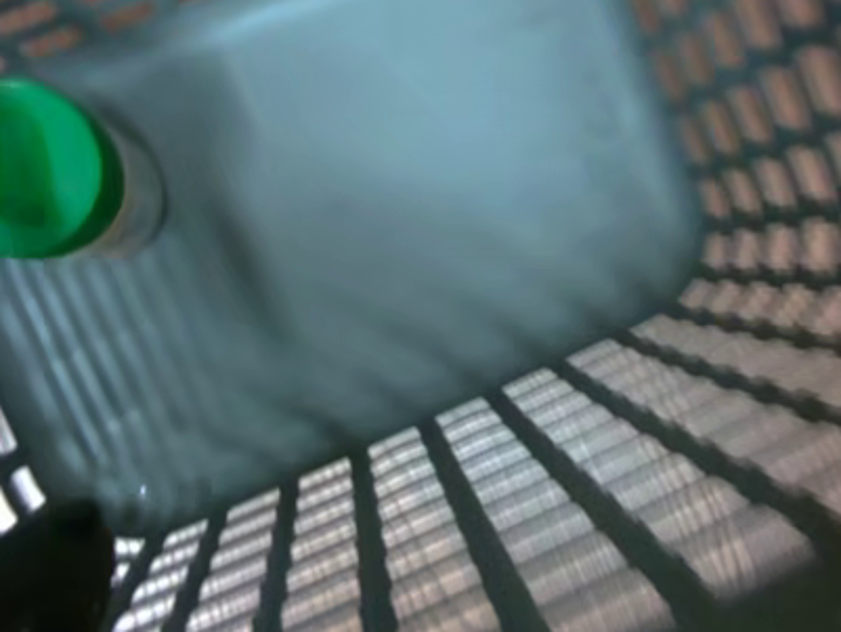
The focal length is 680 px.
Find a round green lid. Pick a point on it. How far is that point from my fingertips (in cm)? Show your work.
Where the fingertips would meet: at (443, 544), depth ≈ 9.5 cm
Round green lid: at (19, 185), depth ≈ 25.2 cm
Forward = object depth − fingertip depth = 25.2 − 9.5 = 15.7 cm
Right of the fingertips ≈ -15.9 cm
Down from the fingertips ≈ -7.7 cm
Straight-line distance = √(forward² + right² + down²) = √(15.7² + (-15.9)² + (-7.7)²) = 23.6 cm
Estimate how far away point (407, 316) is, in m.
0.354
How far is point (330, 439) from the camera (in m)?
0.349
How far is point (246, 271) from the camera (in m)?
0.343
